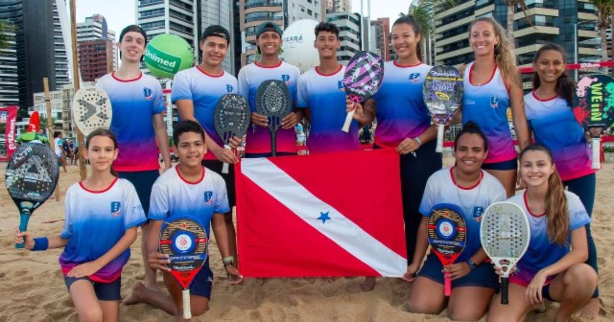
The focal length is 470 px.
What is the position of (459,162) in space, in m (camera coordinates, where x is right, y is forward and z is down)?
(1.11, 3.40, 0.01)

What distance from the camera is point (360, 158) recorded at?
3.88 metres

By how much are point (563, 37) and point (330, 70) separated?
189 ft

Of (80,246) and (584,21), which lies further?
(584,21)

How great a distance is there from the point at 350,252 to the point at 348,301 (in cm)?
39

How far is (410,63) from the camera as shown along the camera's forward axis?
153 inches

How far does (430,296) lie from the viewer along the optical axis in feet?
11.2

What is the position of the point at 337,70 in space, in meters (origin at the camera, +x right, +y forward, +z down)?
(0.27, 4.10, -0.80)

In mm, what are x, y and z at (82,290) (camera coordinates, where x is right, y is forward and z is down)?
(-1450, 3004, 836)

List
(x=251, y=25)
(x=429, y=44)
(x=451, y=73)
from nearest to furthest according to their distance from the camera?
1. (x=451, y=73)
2. (x=429, y=44)
3. (x=251, y=25)

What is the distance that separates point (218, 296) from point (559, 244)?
260cm

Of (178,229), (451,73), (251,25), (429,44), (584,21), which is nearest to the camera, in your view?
(178,229)

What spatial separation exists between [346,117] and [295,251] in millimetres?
1195

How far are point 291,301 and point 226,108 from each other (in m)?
1.66

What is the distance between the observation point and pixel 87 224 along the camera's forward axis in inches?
121

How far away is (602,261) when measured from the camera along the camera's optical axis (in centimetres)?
448

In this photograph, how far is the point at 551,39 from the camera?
52562 mm

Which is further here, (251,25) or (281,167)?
(251,25)

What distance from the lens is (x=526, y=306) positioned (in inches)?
119

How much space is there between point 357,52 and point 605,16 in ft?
84.8

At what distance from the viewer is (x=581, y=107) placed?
3.56 metres

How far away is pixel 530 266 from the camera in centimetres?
309

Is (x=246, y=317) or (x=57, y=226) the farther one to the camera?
(x=57, y=226)
